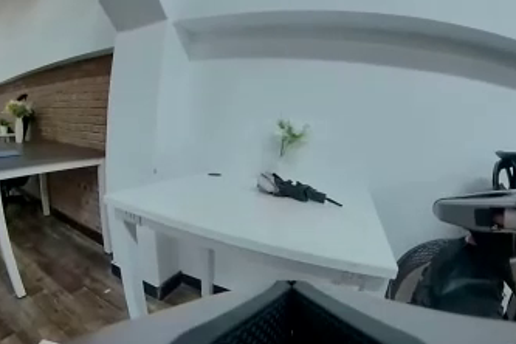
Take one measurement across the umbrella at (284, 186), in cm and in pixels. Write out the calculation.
Actual size ≈ 28.5 cm
Endpoints: (257, 180), (334, 199)
Apparent size = √((334 − 257)² + (199 − 180)²) = 79 px
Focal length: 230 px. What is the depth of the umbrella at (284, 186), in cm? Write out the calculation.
Distance = focal length × actual size / apparent size = 230 × 28.5 / 79 = 83.0 cm
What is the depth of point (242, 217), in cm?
59.6
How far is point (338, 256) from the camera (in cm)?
45.0
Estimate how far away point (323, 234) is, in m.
0.553
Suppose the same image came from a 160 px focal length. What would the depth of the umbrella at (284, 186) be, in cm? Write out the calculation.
Distance = focal length × actual size / apparent size = 160 × 28.5 / 79 = 57.7 cm
